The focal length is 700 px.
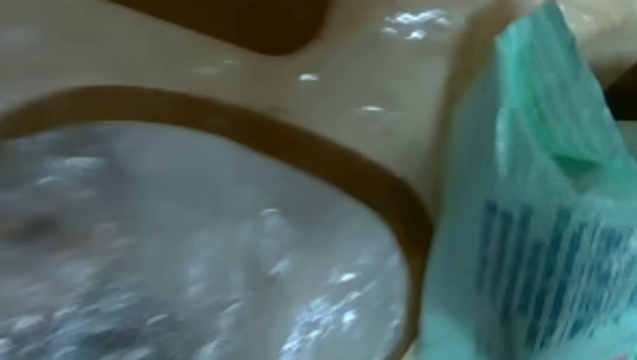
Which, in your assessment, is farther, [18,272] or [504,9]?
[18,272]

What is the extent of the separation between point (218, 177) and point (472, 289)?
0.04 meters

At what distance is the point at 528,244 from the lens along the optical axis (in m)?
0.08

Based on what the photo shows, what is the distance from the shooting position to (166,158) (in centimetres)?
10.0

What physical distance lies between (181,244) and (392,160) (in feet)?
0.11

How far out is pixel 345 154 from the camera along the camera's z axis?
3.86 inches

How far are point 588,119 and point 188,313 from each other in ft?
0.22

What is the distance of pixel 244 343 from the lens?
116mm

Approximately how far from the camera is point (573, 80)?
0.07 metres

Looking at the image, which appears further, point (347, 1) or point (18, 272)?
point (18, 272)

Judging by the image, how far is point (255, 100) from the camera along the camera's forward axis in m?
0.10

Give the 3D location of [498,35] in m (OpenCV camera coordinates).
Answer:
(0.023, -0.018, 0.086)

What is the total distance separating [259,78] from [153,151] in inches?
0.71

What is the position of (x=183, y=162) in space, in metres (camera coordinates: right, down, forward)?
(-0.018, -0.002, 0.101)

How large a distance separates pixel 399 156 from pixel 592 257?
1.20 inches

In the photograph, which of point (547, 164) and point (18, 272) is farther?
point (18, 272)

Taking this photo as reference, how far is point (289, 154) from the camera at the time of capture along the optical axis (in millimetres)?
99

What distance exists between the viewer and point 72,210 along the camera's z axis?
104 millimetres

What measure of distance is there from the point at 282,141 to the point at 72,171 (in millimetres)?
28

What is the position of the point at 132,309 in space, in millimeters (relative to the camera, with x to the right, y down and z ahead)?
(-27, 19, 113)

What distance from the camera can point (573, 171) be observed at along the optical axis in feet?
0.25
